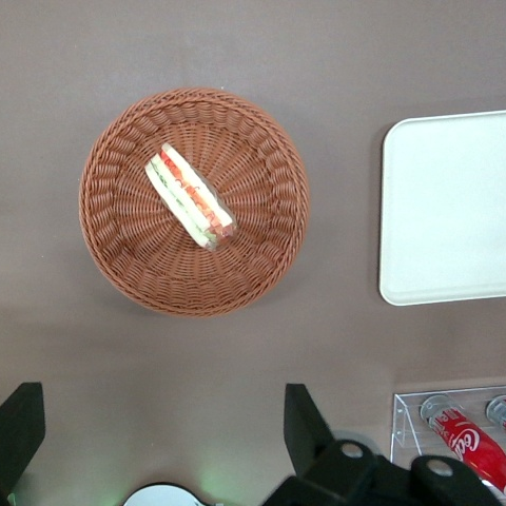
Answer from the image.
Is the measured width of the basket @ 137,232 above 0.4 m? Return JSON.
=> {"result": false}
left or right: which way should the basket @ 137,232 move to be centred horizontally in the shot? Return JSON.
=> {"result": "right"}
